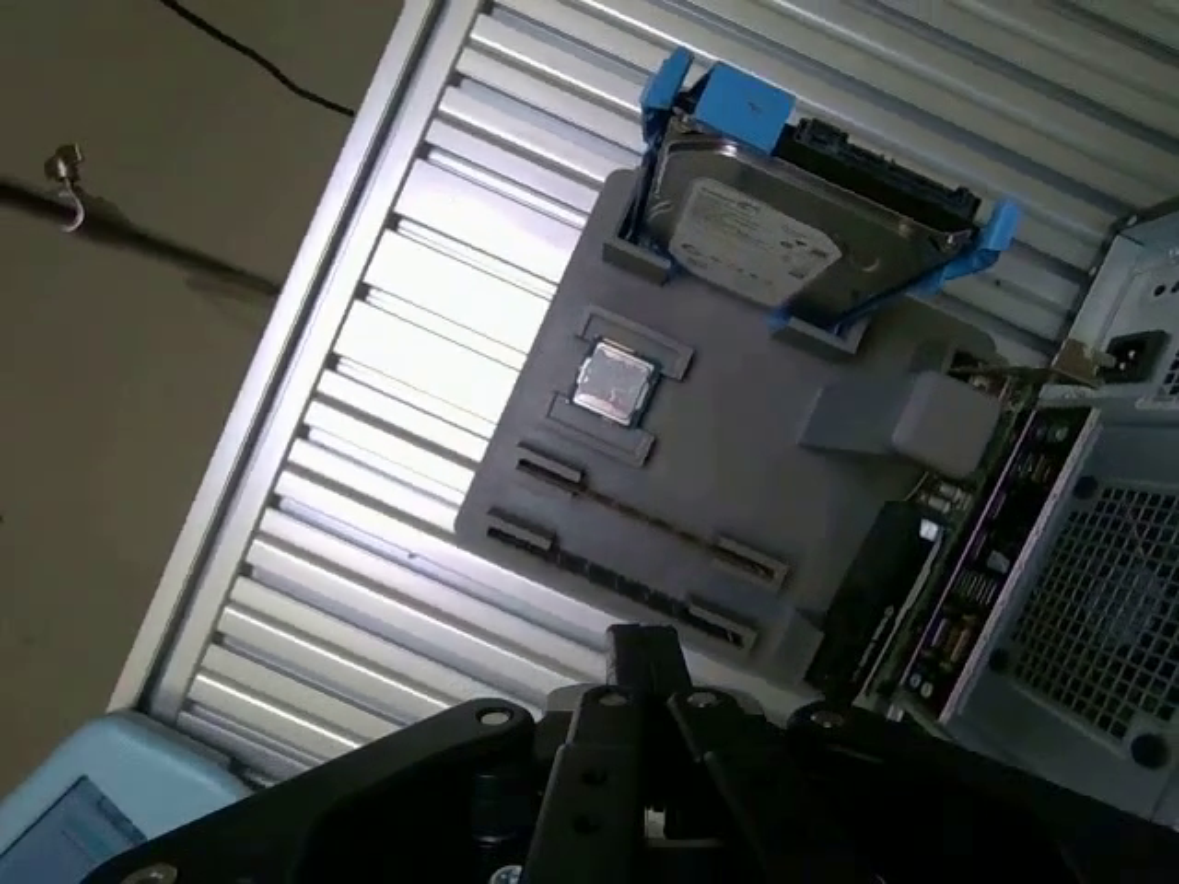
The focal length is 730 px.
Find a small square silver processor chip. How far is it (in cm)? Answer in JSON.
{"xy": [616, 382], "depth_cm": 35.8}
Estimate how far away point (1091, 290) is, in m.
0.366
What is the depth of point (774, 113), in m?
0.214
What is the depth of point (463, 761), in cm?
9.9
